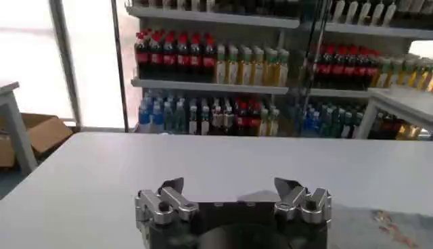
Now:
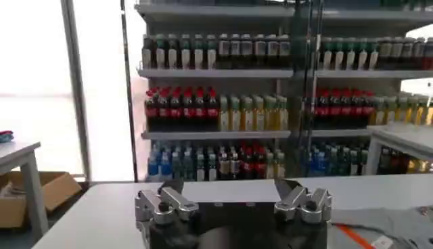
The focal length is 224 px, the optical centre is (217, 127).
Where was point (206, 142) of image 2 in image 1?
[199, 93]
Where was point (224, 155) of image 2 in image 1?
[217, 108]
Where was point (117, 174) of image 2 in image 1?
[107, 120]
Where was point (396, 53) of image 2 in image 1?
[416, 8]
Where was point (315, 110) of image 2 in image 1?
[317, 67]
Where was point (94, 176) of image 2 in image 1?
[85, 120]
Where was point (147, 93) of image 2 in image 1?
[138, 35]
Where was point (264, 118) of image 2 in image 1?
[262, 72]
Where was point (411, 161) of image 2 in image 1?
[402, 126]
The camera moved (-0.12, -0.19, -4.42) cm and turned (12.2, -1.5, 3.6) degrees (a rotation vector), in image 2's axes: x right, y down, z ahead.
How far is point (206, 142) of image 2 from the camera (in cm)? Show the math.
In image 1: (199, 93)
Lens distortion: small
Without the rotation = (199, 93) rotated by (-12.2, 1.5, -3.6) degrees = (204, 142)
Parallax in x = 204 − 206 = -2 px, too small to triangulate
Depth ≈ 158.4 cm
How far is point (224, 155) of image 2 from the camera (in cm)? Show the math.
In image 1: (217, 108)
Lens distortion: small
Without the rotation = (217, 108) rotated by (-12.2, 1.5, -3.6) degrees = (223, 156)
Parallax in x = 223 − 224 = -1 px, too small to triangulate
Depth ≈ 137.3 cm
